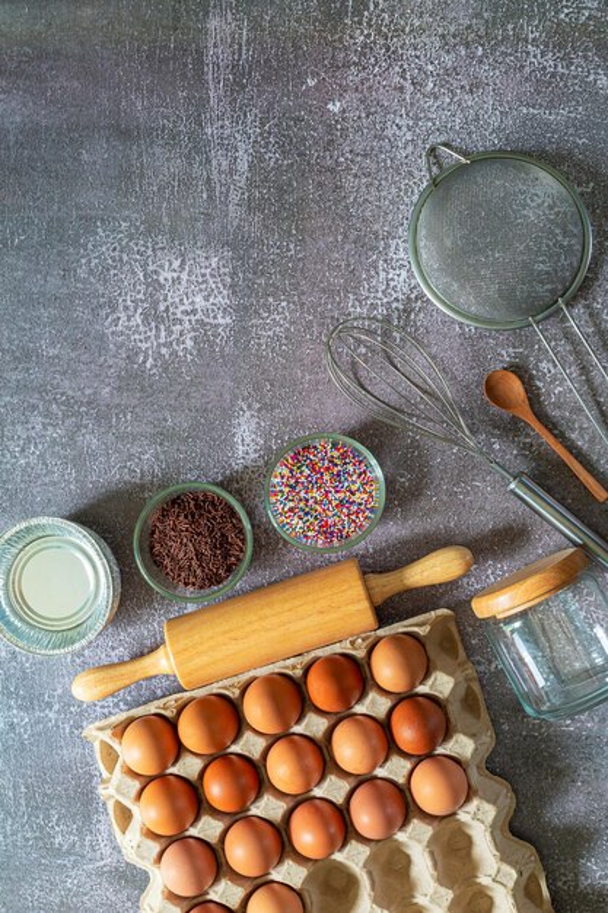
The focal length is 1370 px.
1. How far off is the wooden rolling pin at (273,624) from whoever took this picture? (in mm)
around 1000 mm
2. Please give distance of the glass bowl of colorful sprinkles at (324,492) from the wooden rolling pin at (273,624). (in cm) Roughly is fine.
around 11 cm
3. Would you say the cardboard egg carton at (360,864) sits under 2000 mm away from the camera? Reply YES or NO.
YES
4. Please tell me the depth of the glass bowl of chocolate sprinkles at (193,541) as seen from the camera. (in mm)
around 1021 mm
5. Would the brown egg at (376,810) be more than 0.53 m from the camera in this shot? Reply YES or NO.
YES
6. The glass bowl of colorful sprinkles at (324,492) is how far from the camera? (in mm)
around 1029 mm
